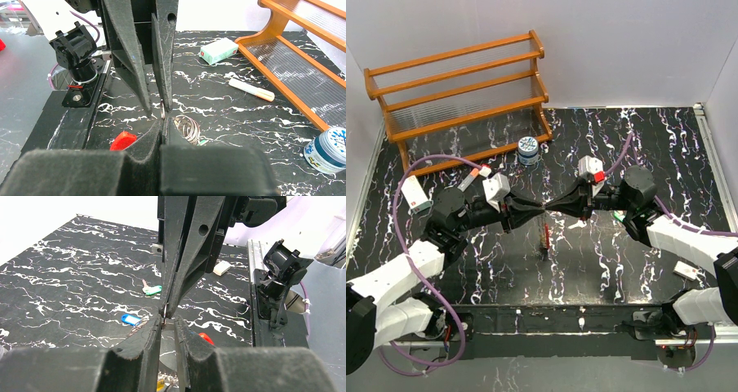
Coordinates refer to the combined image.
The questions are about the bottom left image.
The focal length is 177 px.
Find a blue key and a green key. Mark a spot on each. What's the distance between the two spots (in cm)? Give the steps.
Blue key: at (131, 319), depth ≈ 40.4 cm
Green key: at (153, 290), depth ≈ 47.1 cm
Gap in the image plane ≈ 8.1 cm
Depth gap = 47.1 - 40.4 = 6.7 cm
Straight-line distance = √(gap in the image plane² + depth gap²) = √(8.1² + 6.7²) = 10.5 cm
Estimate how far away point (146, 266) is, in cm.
54.2
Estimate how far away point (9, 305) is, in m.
0.409
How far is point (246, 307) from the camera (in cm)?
45.8
